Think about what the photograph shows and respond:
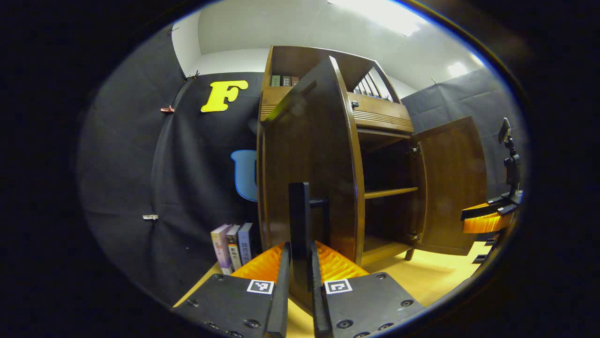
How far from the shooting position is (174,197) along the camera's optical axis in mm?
623

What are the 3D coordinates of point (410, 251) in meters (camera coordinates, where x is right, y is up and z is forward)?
(0.463, -0.377, 0.399)

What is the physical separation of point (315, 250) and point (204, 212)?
807 millimetres

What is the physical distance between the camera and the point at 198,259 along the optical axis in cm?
61.1

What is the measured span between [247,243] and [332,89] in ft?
1.802

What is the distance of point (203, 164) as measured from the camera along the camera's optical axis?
2.338 ft

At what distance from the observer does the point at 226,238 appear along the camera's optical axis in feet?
1.436

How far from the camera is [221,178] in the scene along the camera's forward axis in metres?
0.738

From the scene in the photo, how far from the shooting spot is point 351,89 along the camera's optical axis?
2.884ft

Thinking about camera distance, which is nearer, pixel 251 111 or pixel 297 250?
pixel 297 250

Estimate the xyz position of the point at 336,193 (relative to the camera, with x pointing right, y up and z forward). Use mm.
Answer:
(39, -27, 150)

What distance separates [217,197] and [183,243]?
1.415ft

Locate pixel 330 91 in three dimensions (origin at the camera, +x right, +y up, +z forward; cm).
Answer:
(3.9, 11.2, 16.0)

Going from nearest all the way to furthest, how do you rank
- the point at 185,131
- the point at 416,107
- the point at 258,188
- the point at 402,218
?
1. the point at 258,188
2. the point at 402,218
3. the point at 185,131
4. the point at 416,107

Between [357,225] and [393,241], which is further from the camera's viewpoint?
[393,241]

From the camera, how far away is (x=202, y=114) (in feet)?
2.405

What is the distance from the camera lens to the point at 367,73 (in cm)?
71.8

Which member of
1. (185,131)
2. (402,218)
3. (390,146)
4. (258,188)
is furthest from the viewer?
(185,131)

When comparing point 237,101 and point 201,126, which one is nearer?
point 201,126

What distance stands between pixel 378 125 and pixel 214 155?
0.799m

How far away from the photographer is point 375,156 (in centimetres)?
72.9

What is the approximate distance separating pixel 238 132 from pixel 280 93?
487 mm

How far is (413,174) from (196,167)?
1041 millimetres
